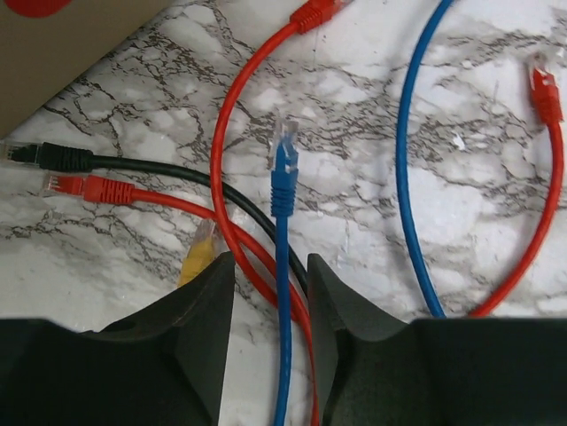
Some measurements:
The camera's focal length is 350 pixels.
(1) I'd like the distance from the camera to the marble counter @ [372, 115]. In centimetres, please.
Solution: Its depth is about 19.7 cm.
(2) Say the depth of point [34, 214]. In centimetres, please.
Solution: Roughly 18.2 cm from the viewpoint.
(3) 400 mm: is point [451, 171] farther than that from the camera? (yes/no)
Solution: no
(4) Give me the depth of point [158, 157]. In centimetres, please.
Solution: 18.8 cm.
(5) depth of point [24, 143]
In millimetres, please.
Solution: I'd say 179 mm.
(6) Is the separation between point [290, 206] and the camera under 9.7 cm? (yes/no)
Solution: no
